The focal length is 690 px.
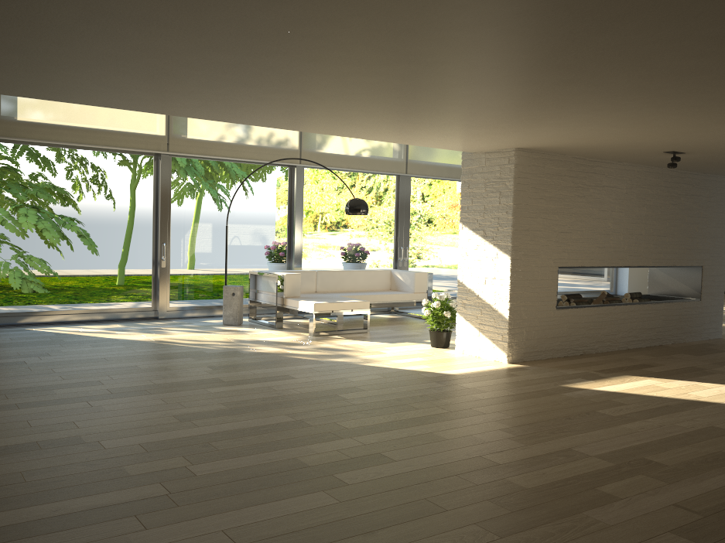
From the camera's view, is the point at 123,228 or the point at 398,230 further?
the point at 398,230

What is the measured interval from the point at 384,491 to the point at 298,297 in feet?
17.3

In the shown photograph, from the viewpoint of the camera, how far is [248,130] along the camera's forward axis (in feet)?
29.6

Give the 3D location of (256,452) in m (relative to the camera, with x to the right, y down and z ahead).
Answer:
(-0.55, 0.93, 3.54)

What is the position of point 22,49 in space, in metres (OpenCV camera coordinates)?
(-1.57, -1.03, 3.15)

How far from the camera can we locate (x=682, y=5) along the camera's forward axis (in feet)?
7.77

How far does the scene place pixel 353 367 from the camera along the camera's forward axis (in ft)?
19.4

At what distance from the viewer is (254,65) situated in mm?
3357

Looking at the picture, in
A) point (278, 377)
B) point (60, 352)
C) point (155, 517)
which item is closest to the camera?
point (155, 517)

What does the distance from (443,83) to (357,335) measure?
14.8ft

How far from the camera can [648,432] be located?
163 inches

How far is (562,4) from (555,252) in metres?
4.39

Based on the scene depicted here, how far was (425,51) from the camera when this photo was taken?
303 centimetres

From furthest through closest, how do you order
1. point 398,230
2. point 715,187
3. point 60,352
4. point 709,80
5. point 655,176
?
point 398,230, point 715,187, point 655,176, point 60,352, point 709,80

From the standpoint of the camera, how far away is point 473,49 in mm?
2990

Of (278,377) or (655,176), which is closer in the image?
(278,377)

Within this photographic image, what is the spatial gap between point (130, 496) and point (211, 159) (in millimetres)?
6539

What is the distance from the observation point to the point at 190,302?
8.86m

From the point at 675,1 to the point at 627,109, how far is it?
2009 mm

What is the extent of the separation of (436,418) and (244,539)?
6.49ft

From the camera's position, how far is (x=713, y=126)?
4.79 m

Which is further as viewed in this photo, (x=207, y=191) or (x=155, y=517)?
(x=207, y=191)

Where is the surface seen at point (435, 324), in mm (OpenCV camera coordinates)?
(745, 543, 7045)
